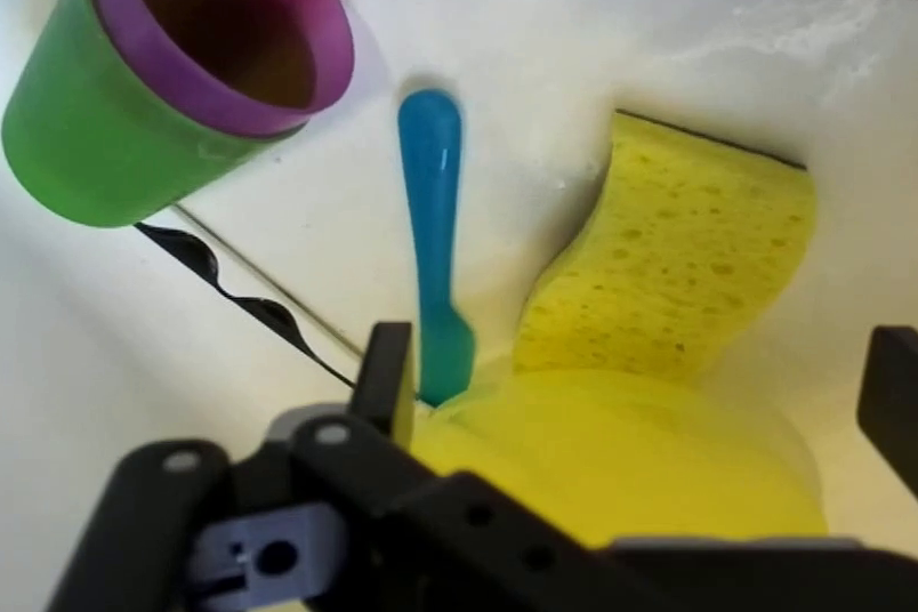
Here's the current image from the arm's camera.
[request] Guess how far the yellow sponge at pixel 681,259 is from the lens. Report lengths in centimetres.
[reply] 28.5
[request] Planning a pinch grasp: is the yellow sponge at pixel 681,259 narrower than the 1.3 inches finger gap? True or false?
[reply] False
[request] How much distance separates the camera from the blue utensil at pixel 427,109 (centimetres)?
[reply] 28.6
